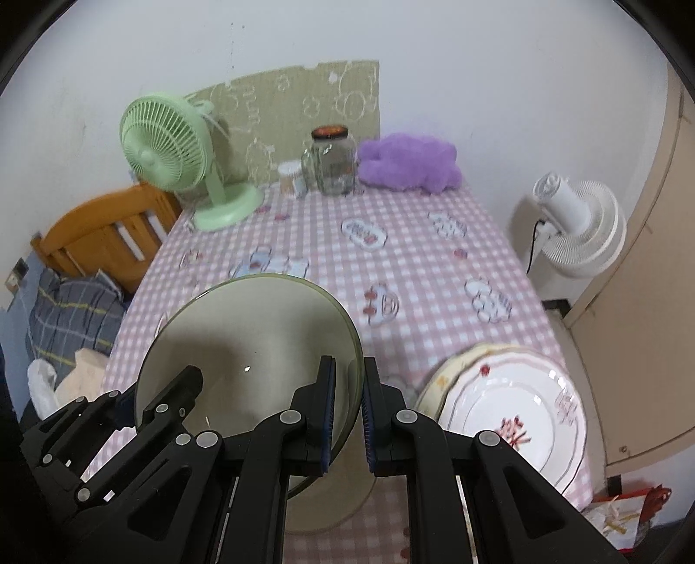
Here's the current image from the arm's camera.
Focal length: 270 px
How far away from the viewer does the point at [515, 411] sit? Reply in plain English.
Roughly 0.217 m from the viewpoint.

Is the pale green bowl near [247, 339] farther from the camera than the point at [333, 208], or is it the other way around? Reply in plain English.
The point at [333, 208] lies farther out.

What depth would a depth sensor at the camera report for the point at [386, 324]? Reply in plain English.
It's roughly 0.328 m from the lens.

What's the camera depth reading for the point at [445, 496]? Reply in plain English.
The depth is 0.046 m.

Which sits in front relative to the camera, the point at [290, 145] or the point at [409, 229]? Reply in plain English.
It's the point at [409, 229].

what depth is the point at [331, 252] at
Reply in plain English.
It's 0.417 m away.

